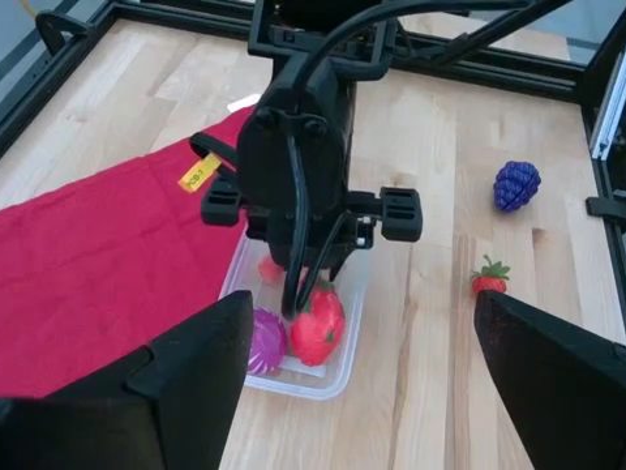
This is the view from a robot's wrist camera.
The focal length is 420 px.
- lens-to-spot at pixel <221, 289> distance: 42.5 centimeters.
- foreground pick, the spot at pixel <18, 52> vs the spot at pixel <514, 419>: The spot at pixel <514, 419>.
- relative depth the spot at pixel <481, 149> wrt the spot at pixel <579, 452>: 48.9 centimeters.
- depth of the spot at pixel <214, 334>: 8.1 centimeters.
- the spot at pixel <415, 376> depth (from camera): 38.9 centimeters.
